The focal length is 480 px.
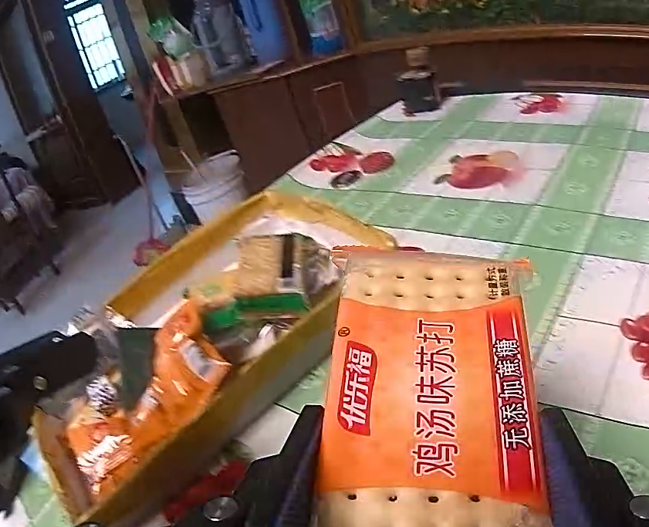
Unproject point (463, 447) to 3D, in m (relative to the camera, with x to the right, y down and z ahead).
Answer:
(0.031, 0.042, 0.099)

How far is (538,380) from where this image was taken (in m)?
0.237

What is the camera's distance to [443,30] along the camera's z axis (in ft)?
4.148

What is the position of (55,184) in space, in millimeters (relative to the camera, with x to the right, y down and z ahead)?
(-2646, -775, 4047)

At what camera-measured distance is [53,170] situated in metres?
4.002

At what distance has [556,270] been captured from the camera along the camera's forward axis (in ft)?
0.985

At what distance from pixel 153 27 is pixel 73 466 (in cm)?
203.1

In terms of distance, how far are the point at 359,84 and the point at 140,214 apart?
2182 millimetres

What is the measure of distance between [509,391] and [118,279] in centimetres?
262.1

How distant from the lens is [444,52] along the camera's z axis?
4.158 ft

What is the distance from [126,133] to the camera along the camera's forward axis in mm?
3826

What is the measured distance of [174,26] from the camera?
1.841 metres

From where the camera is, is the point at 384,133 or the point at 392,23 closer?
the point at 384,133

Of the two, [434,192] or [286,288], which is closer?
[286,288]

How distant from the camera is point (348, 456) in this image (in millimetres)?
102

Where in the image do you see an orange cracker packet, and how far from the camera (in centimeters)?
(430,411), 10.7 centimeters

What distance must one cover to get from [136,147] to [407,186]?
12.592ft

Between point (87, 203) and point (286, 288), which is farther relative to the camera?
point (87, 203)
